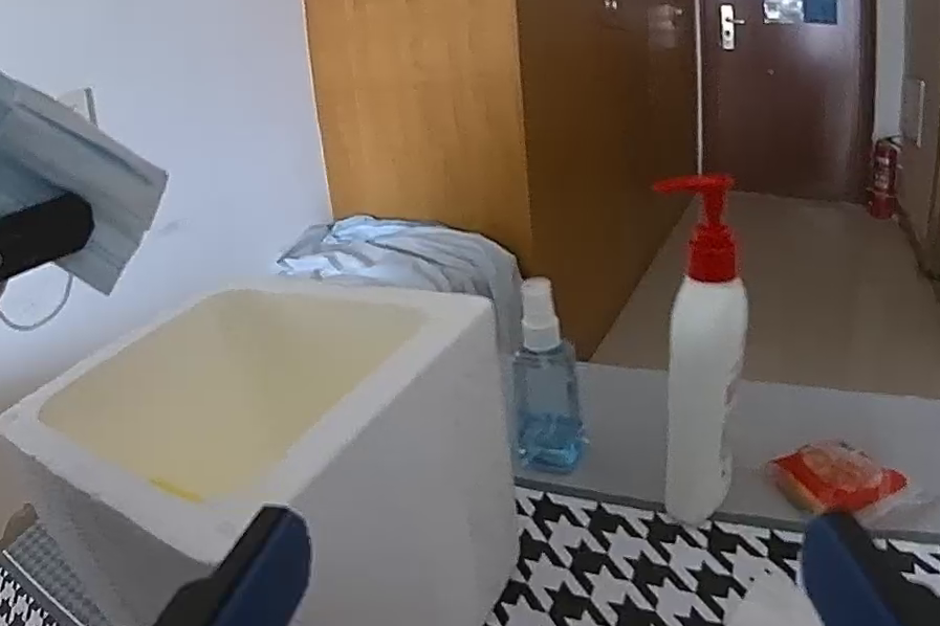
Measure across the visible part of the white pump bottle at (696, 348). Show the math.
True size ≈ 4.1 cm
Edges: (668, 349), (745, 347)
Size in pixels = √((745 - 668)² + (349 - 347)²) = 77 px
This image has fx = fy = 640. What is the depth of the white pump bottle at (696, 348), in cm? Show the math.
Distance from the camera = focal length · true size / size in pixels = 640 · 4.1 / 77 = 34.1 cm
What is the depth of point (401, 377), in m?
0.227
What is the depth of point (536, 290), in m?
0.381
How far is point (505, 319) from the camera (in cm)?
145.4
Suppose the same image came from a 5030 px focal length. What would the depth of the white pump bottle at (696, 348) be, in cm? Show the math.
Distance from the camera = focal length · true size / size in pixels = 5030 · 4.1 / 77 = 267.8 cm
